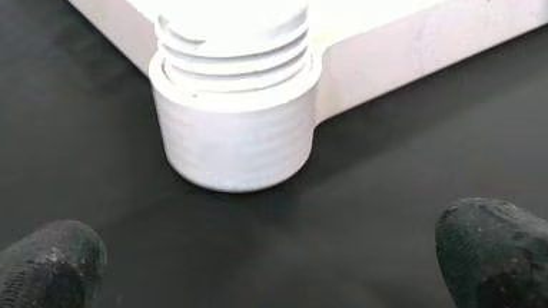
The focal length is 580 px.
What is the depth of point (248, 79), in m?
0.181
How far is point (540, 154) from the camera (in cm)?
22.3
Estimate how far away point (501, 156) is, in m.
0.222
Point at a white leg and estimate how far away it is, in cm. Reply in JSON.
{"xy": [233, 68], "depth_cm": 17.8}
